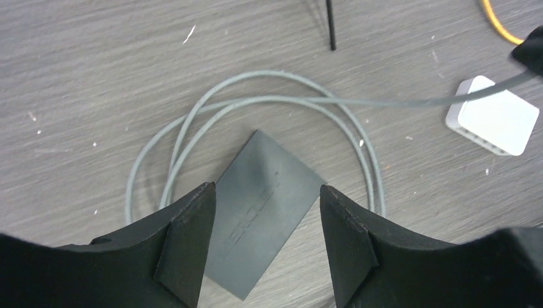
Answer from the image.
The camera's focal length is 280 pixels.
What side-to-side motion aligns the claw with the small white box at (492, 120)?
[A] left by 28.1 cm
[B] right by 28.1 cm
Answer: [B] right by 28.1 cm
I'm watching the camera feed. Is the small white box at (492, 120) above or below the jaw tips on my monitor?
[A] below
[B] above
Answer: [B] above
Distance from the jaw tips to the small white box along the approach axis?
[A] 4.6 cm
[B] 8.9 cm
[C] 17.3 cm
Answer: [C] 17.3 cm
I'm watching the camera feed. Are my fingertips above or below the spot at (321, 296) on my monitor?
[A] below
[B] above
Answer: [B] above
